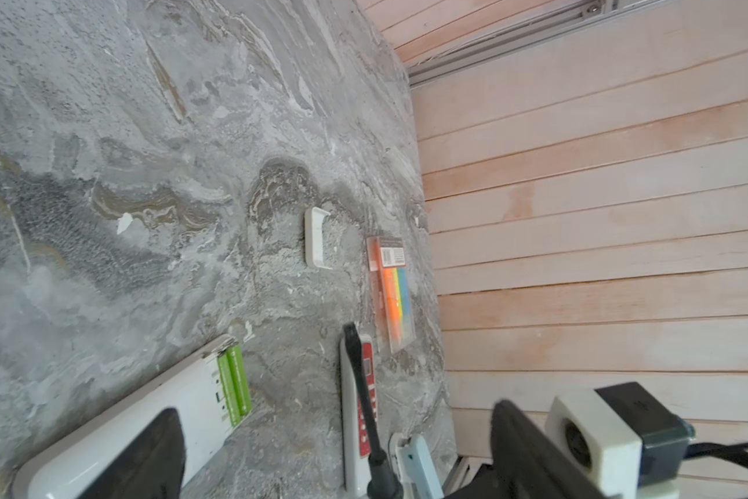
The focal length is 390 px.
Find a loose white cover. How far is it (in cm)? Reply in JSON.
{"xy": [314, 239], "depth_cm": 37.8}
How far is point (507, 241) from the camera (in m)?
0.751
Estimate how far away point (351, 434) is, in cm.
36.8
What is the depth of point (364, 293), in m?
0.468
